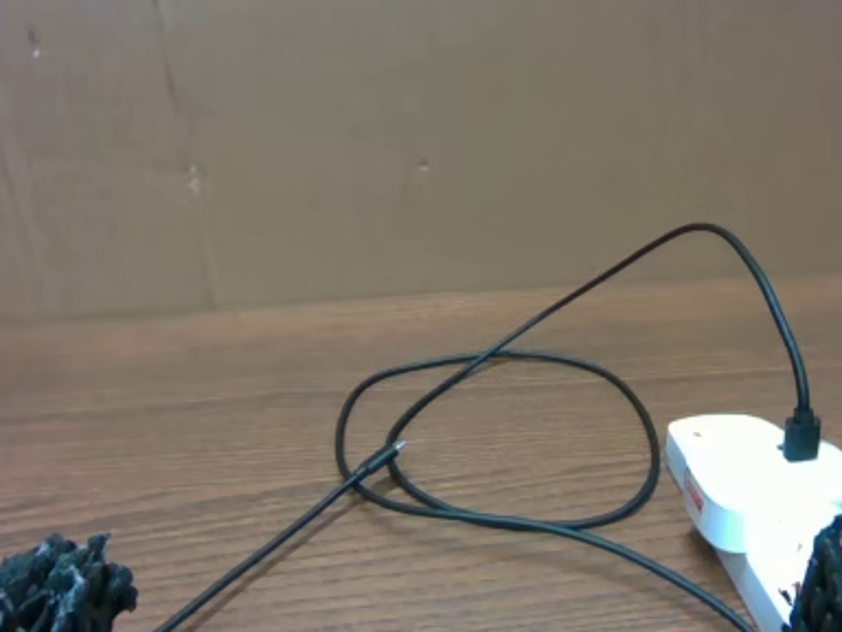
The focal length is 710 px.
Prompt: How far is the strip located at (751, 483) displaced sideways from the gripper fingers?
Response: Right: 12.3 cm.

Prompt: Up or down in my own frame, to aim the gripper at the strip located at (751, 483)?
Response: Down.

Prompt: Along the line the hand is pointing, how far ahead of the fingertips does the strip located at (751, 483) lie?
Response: 17.3 cm.

